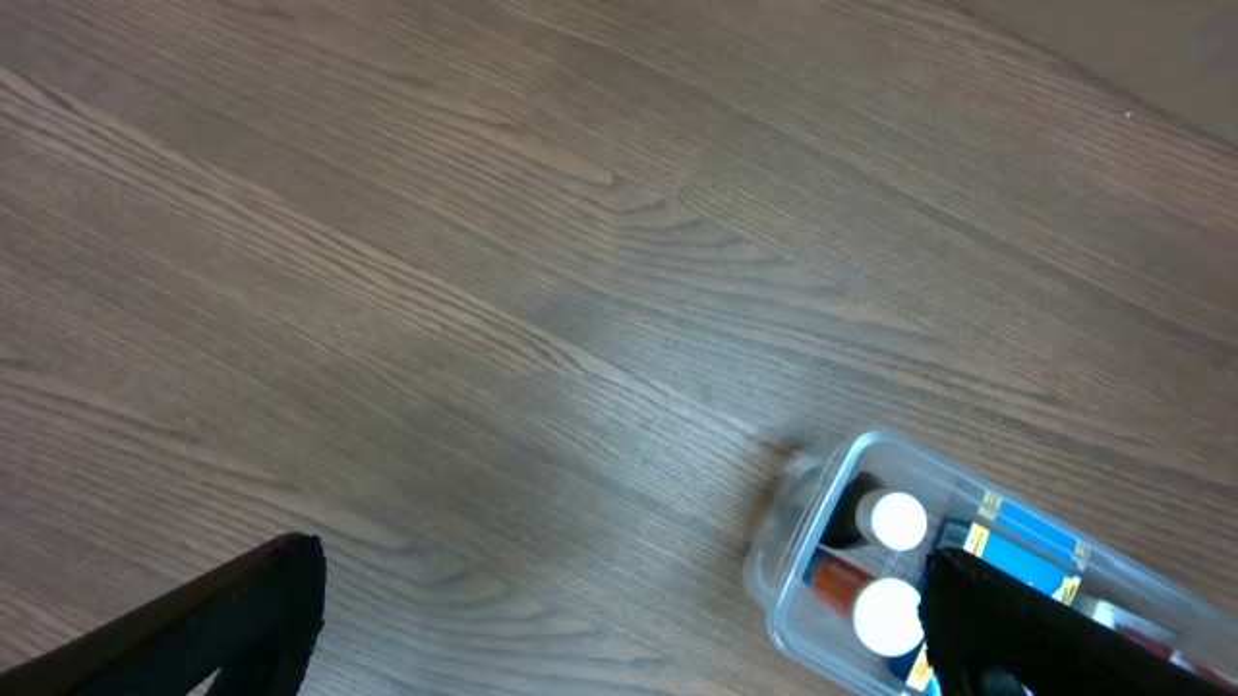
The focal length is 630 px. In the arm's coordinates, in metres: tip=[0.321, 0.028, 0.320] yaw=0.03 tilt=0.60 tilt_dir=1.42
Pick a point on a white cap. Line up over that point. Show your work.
White cap: pixel (883, 611)
Where the gripper would land: (559, 465)
Error right in the picture ~ 0.147 m
Error up in the picture ~ -0.059 m
Picture right, in the arm's axes = (cos(yaw), sin(yaw)) = (cos(0.03), sin(0.03)) = (1.000, 0.030)
Picture up, in the arm's axes = (-sin(yaw), cos(yaw)) = (-0.030, 1.000)
Move = error right * picture right + error up * picture up = 0.147 * (1.000, 0.030) + (-0.059) * (-0.030, 1.000) = (0.149, -0.055) m
Target = tip + move = (0.321, 0.028) + (0.149, -0.055) = (0.470, -0.027) m
Distance to move = sqrt(0.149**2 + (-0.055)**2) = 0.159 m
Lined up already (within 0.02 m)? 0.159 >= 0.02, so no
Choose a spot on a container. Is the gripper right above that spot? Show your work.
Container: pixel (1068, 550)
Where the gripper would land: (559, 465)
Error right in the picture ~ 0.295 m
Error up in the picture ~ -0.043 m
Picture right, in the arm's axes = (cos(yaw), sin(yaw)) = (cos(0.03), sin(0.03)) = (1.000, 0.030)
Picture up, in the arm's axes = (-sin(yaw), cos(yaw)) = (-0.030, 1.000)
Move = error right * picture right + error up * picture up = 0.295 * (1.000, 0.030) + (-0.043) * (-0.030, 1.000) = (0.296, -0.034) m
Target = tip + move = (0.321, 0.028) + (0.296, -0.034) = (0.617, -0.006) m
Distance to move = sqrt(0.296**2 + (-0.034)**2) = 0.298 m
Lined up (within 0.02 m)? 0.298 >= 0.02, so no
